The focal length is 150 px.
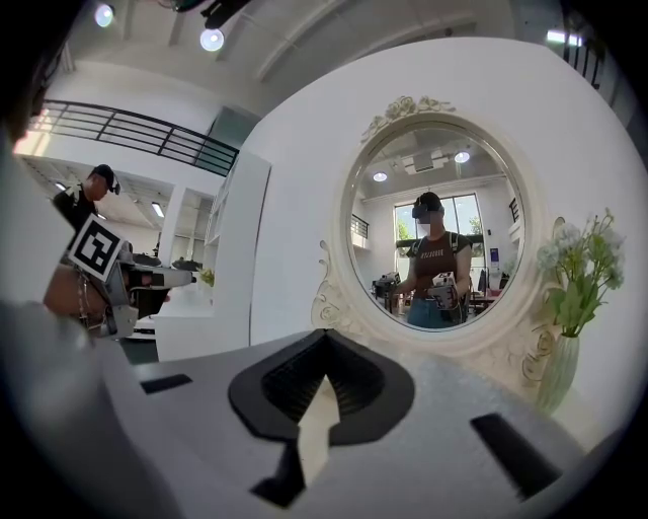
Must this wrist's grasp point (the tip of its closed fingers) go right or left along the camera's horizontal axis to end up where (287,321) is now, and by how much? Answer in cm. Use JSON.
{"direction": "left", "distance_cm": 17.3}

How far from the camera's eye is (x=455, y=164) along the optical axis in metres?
0.293

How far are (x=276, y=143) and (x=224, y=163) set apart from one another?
2512 millimetres

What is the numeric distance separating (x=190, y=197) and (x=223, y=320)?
2.950 metres

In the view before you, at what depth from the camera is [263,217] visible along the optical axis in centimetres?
98.3

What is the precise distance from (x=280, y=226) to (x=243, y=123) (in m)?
4.739

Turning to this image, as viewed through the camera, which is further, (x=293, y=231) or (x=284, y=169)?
(x=284, y=169)

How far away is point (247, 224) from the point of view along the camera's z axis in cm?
94.3

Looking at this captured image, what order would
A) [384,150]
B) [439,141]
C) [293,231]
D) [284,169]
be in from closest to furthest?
[439,141], [384,150], [293,231], [284,169]

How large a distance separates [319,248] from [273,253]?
34.7cm

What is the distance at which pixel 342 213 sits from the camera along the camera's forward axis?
0.450m

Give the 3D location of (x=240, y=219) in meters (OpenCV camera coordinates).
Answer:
(-0.564, -0.223, 0.908)

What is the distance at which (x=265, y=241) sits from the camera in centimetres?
89.6

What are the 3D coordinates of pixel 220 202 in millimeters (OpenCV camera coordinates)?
(-1013, -489, 1238)

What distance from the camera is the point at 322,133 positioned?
0.700 metres

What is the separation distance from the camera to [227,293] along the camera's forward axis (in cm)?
81.8

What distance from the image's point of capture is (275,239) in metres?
0.816

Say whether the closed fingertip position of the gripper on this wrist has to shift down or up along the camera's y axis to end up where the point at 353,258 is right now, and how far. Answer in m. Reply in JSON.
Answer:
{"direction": "up", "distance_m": 0.037}

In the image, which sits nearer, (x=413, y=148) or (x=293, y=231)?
(x=413, y=148)

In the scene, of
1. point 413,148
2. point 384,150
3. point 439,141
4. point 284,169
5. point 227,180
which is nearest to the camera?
point 439,141

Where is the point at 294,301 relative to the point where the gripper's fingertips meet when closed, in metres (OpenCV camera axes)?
(-0.133, 0.155, 0.525)

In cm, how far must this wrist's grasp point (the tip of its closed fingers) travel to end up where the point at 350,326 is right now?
31.5

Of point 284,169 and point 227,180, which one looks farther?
point 227,180

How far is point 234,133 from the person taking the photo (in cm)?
304.5

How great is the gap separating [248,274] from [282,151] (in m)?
0.931

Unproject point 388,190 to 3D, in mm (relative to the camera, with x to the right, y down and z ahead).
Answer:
(188, -193, 424)

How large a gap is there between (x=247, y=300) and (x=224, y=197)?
80.2 cm
